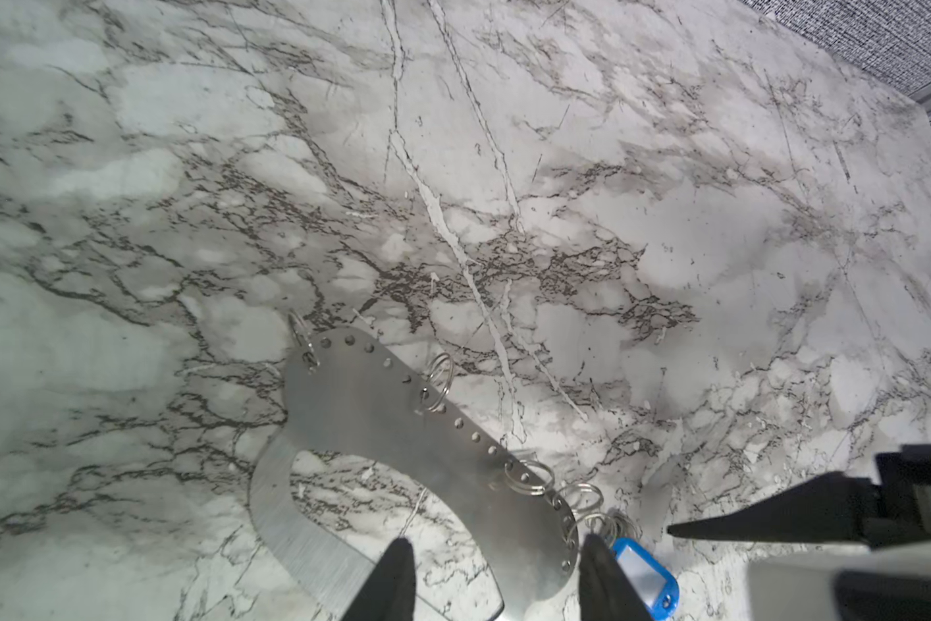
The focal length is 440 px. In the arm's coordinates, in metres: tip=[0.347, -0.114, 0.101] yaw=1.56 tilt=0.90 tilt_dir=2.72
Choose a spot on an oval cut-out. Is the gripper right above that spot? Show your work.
Oval cut-out: at (395, 520)
Where the gripper would land: (382, 524)
Gap right in the picture ≈ 0.005 m
Gap up in the picture ≈ 0.001 m
Picture right, in the arm's axes = (cos(yaw), sin(yaw)) = (cos(1.56), sin(1.56)) = (0.011, 1.000)
Picture up, in the arm's axes = (-sin(yaw), cos(yaw)) = (-1.000, 0.011)
Move = gap right × picture right + gap up × picture up = 0.005 × (0.011, 1.000) + 0.001 × (-1.000, 0.011) = (-0.001, 0.005) m
Goal = tip + move = (0.347, -0.114) + (-0.001, 0.005) = (0.346, -0.109) m
Length of the move = √((-0.001)² + 0.005²) = 0.005 m
Lined up (within 0.02 m)? 0.005 < 0.02, so yes
